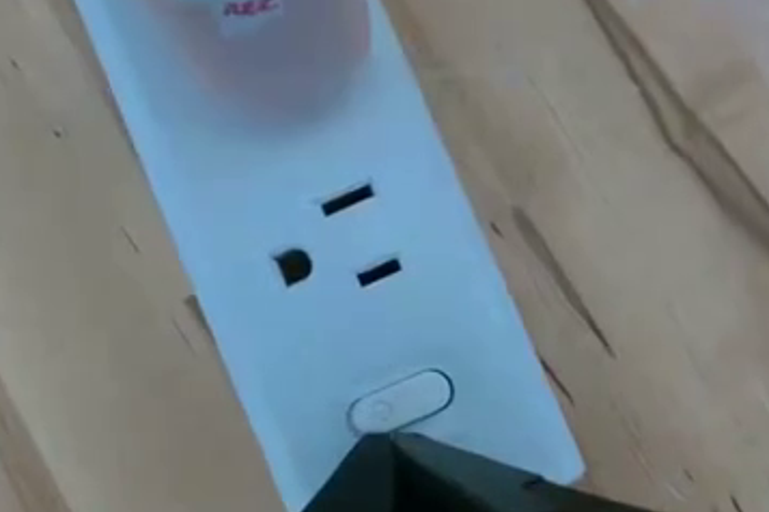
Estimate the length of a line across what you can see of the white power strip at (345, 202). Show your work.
Actual size ~ 4.3 cm
Edge pixels: (187, 270), (448, 159)
Apparent size = sqrt((448 - 187)**2 + (270 - 159)**2) = 284 px
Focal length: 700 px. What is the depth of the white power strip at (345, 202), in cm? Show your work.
Depth = focal length * actual size / apparent size = 700 * 4.3 / 284 = 10.6 cm
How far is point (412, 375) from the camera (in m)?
0.103
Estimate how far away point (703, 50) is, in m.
0.144
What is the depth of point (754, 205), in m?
0.141
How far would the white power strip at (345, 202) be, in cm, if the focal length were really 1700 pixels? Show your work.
Depth = focal length * actual size / apparent size = 1700 * 4.3 / 284 = 25.7 cm
